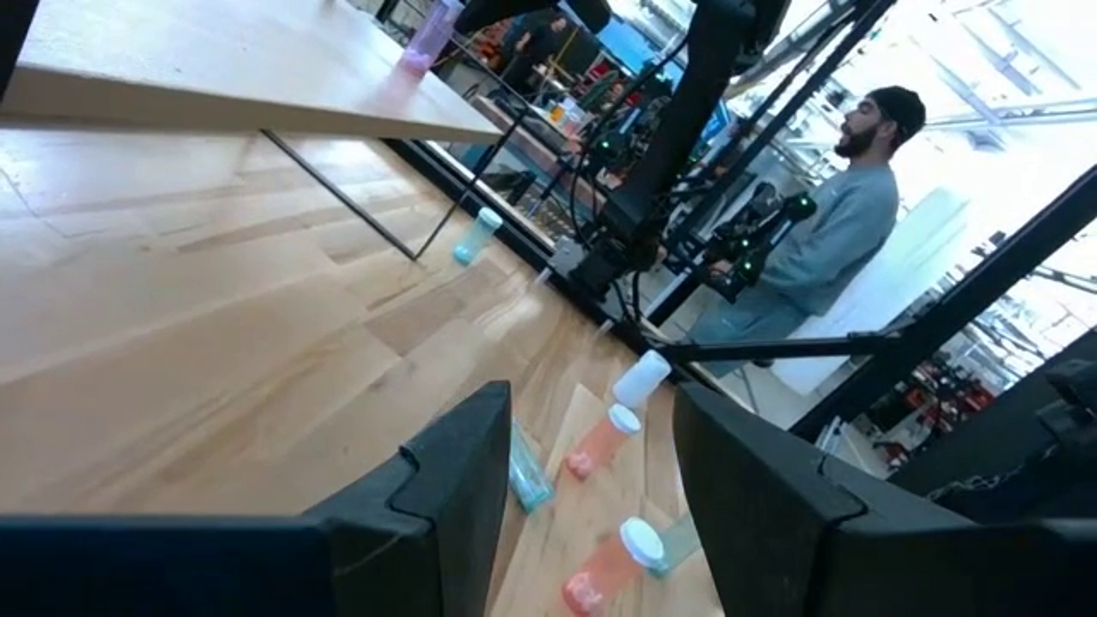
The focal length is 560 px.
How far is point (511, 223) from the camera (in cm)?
79.3
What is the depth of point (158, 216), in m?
0.34
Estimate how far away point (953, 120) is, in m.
3.67
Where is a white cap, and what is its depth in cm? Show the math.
Pixel: (641, 540)
Edge pixels: (626, 520), (657, 562)
Span in pixels = √((657 - 626)² + (562 - 520)²) = 52 px
True span ≈ 2.7 cm
Distance = focal length × true span / span in pixels = 560 × 2.7 / 52 = 29.1 cm
